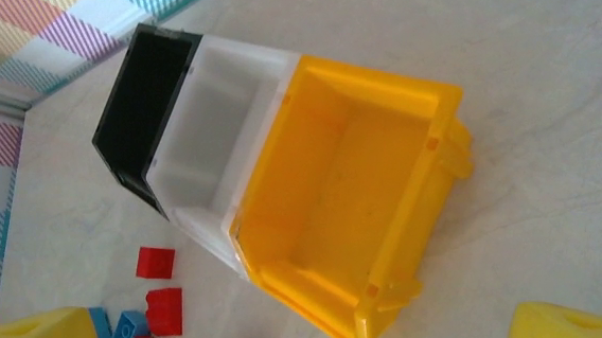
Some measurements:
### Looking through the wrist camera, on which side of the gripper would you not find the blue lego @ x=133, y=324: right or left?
right

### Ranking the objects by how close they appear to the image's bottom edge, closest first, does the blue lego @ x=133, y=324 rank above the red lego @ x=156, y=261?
yes

